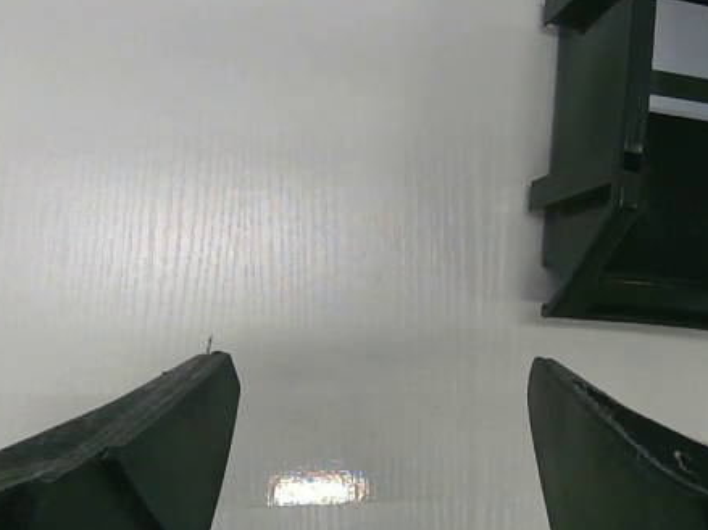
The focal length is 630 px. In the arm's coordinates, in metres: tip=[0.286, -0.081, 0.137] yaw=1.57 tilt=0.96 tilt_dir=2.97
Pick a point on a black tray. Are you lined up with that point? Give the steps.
Black tray: at (594, 129)
Spot straight below the gripper: (322, 346)
Error right in the picture ≈ 0.106 m
Error up in the picture ≈ 0.090 m
Picture right, in the arm's axes = (cos(yaw), sin(yaw)) = (cos(1.57), sin(1.57)) = (0.001, 1.000)
Picture up, in the arm's axes = (-sin(yaw), cos(yaw)) = (-1.000, 0.001)
Move = error right · picture right + error up · picture up = 0.106 · (0.001, 1.000) + 0.090 · (-1.000, 0.001) = (-0.090, 0.106) m
Goal = tip + move = (0.286, -0.081) + (-0.090, 0.106) = (0.196, 0.025) m
Distance to move = √((-0.090)² + 0.106²) = 0.139 m
Lined up (within 0.02 m)? 0.139 ≥ 0.02, so no
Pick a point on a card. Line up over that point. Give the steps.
Card: at (691, 57)
Spot straight below the gripper: (322, 346)
Error right in the picture ≈ 0.179 m
Error up in the picture ≈ 0.142 m
Picture right, in the arm's axes = (cos(yaw), sin(yaw)) = (cos(1.57), sin(1.57)) = (0.001, 1.000)
Picture up, in the arm's axes = (-sin(yaw), cos(yaw)) = (-1.000, 0.001)
Move = error right · picture right + error up · picture up = 0.179 · (0.001, 1.000) + 0.142 · (-1.000, 0.001) = (-0.142, 0.179) m
Goal = tip + move = (0.286, -0.081) + (-0.142, 0.179) = (0.144, 0.098) m
Distance to move = √((-0.142)² + 0.179²) = 0.228 m
Lined up before the move (within 0.02 m)? 0.228 ≥ 0.02, so no
